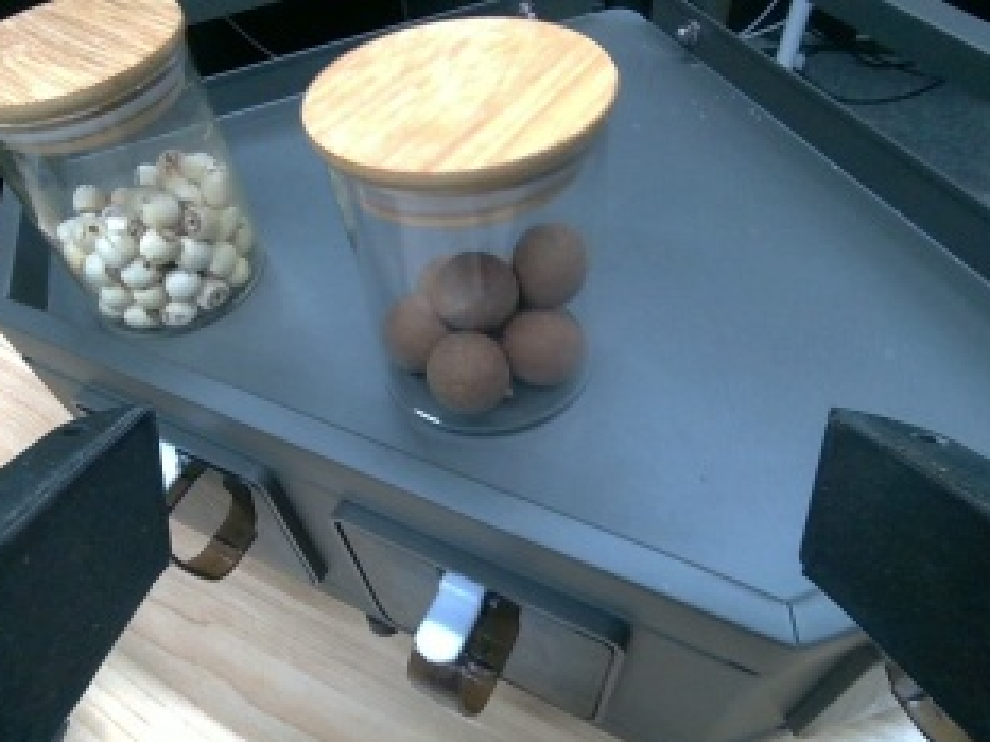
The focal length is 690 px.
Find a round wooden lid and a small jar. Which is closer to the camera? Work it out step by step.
Round wooden lid: at (459, 103), depth ~ 14.2 cm
Small jar: at (74, 90), depth ~ 17.1 cm
Depths: 14.2 < 17.1
Closer: round wooden lid
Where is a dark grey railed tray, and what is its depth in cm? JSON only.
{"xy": [778, 307], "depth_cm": 21.0}
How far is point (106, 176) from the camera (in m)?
0.19
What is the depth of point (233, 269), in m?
0.24
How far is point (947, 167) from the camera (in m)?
1.35
